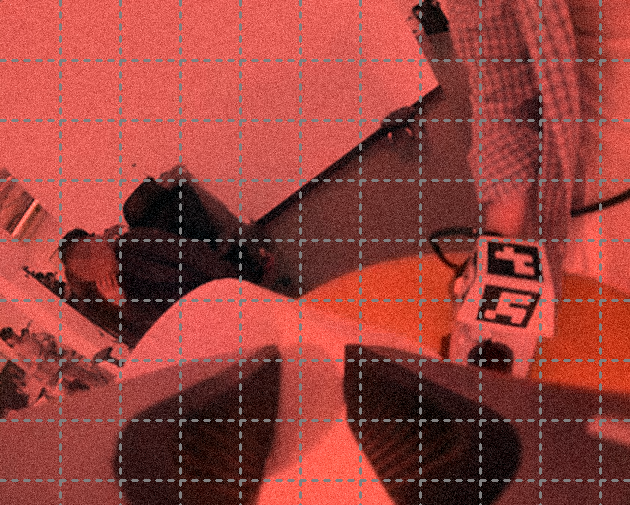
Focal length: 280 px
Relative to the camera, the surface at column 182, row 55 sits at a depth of one hundred seventy-two centimetres.
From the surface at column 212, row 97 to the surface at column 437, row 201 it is one hundred eighty-four centimetres.
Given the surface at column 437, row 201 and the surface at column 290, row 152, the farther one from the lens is the surface at column 290, row 152.
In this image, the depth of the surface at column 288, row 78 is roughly two hundred one centimetres.
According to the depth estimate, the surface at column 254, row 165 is two hundred thirty-two centimetres from the camera.
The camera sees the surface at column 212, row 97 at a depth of one hundred ninety-five centimetres.
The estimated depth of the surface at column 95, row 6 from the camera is one hundred thirty-one centimetres.
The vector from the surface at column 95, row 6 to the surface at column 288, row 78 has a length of one hundred sixty-nine centimetres.
